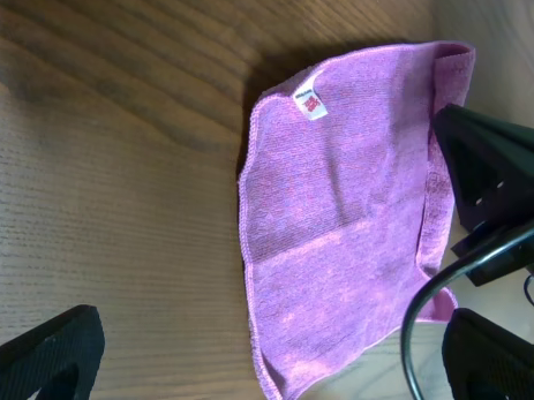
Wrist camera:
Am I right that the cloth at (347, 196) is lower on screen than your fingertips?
No
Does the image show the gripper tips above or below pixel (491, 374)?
Above
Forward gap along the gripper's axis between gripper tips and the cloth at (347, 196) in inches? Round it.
About 8 inches
